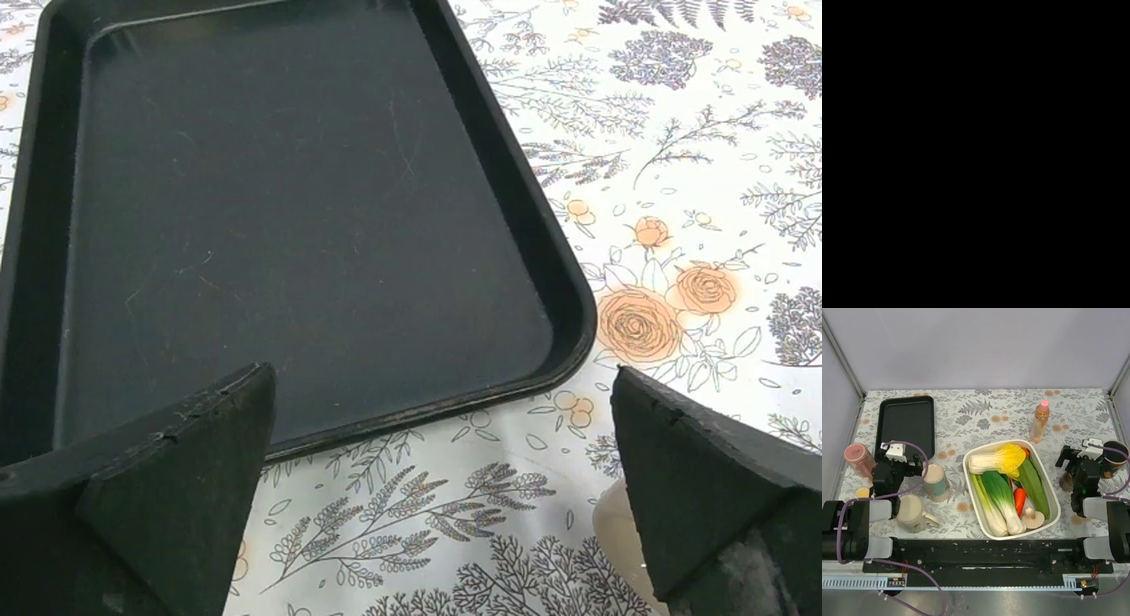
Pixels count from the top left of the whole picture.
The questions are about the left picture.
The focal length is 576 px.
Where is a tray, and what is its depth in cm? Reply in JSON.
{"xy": [281, 208], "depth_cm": 29.4}
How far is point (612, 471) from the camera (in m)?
0.23
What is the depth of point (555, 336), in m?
0.25
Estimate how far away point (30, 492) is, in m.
0.07
